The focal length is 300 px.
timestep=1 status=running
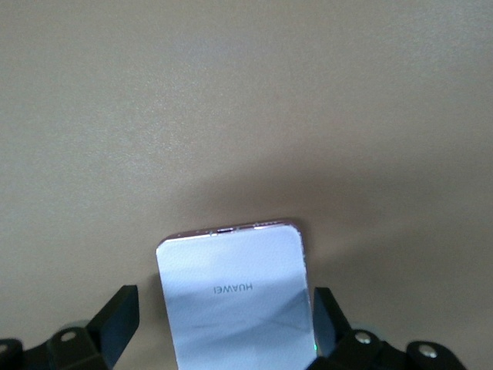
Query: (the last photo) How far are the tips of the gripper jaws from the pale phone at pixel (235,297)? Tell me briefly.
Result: 1.4 cm.
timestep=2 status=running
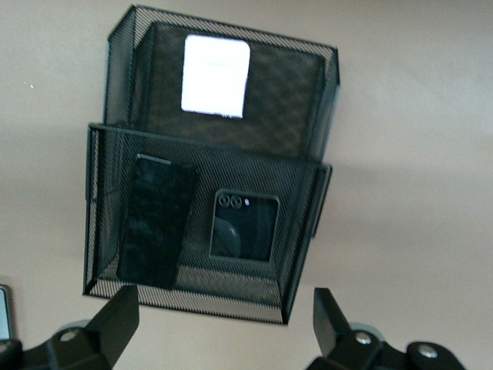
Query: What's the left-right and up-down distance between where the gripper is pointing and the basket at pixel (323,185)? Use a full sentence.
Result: Move 9.6 cm to the right and 4.1 cm up to align with the basket at pixel (323,185).
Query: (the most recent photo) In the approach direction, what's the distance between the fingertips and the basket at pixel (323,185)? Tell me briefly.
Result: Approx. 17.2 cm.
